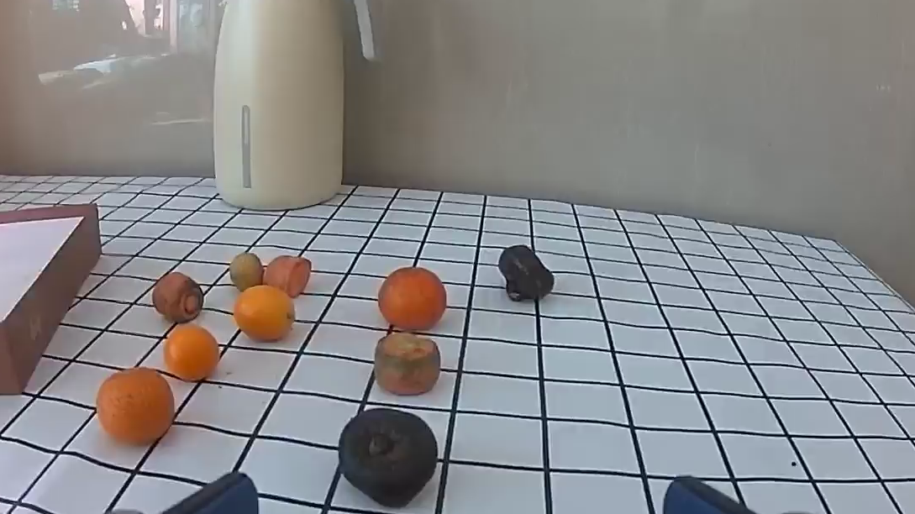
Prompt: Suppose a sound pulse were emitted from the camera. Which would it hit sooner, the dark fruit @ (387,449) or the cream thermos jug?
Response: the dark fruit

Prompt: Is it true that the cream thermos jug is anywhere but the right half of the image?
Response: yes

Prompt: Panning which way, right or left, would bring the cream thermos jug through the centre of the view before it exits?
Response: left

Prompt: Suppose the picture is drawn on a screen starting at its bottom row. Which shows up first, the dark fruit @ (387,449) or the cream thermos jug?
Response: the dark fruit

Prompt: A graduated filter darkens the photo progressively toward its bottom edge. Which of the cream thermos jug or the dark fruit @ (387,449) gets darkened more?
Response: the dark fruit

